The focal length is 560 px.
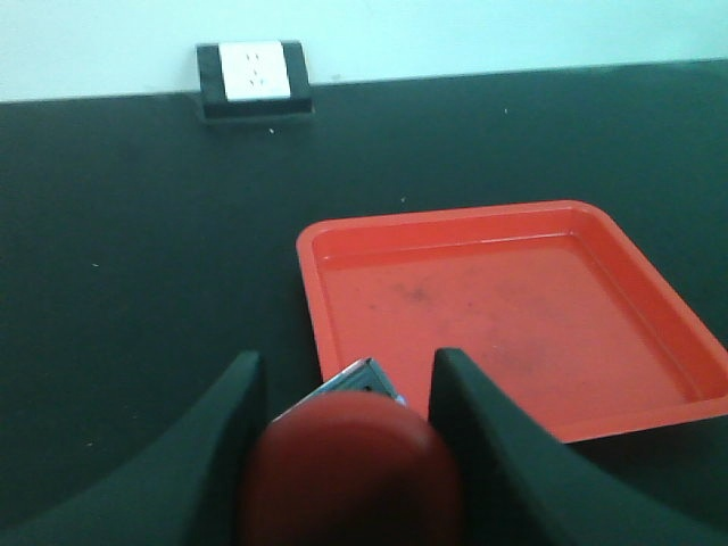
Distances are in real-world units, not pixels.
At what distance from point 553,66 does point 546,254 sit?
49.4 cm

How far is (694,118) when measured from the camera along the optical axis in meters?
0.85

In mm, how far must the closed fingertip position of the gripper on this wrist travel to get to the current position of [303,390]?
337

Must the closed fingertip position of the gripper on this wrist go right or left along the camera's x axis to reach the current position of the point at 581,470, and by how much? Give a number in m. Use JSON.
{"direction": "right", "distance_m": 0.030}

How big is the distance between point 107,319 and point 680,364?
0.49 meters

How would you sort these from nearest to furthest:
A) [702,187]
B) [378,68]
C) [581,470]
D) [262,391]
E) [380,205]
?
1. [581,470]
2. [262,391]
3. [380,205]
4. [702,187]
5. [378,68]

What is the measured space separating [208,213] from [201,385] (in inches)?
8.76

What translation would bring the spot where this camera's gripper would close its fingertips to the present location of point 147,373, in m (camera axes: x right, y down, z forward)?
(-0.165, 0.069, 0.330)

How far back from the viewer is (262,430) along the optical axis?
11.3 centimetres

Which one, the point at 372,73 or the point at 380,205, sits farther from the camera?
the point at 372,73

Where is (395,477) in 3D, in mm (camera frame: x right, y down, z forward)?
(7, 37, 92)

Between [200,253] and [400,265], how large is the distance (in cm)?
20.0

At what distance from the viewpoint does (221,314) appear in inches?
19.68

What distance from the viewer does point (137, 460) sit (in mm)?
77

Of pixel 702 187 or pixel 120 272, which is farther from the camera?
pixel 702 187

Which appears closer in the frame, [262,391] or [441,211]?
[262,391]

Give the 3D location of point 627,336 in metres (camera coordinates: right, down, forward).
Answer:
(0.246, 0.078, 0.509)

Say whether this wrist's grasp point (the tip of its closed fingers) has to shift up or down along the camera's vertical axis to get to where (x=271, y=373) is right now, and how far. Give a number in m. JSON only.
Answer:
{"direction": "down", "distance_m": 0.071}

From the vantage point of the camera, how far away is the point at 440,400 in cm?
11.0

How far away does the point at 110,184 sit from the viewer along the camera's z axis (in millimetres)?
636

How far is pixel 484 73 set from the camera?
0.92 metres

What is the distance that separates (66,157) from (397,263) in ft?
1.37

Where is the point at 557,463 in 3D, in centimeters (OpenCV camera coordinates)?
(2.8, 2.9, 7.7)

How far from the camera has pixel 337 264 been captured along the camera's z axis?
0.55 m

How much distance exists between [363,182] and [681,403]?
0.39 m

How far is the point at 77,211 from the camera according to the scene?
59.7 centimetres

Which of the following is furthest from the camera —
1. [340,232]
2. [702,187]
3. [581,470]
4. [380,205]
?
[702,187]
